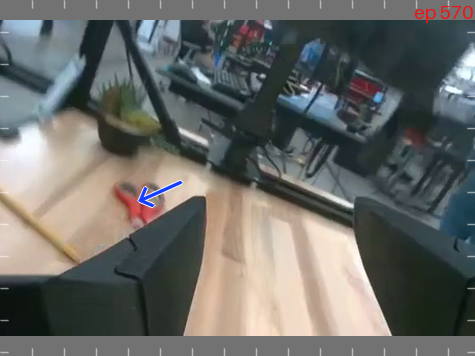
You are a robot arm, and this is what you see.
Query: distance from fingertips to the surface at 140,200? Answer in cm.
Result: 44.4 centimeters
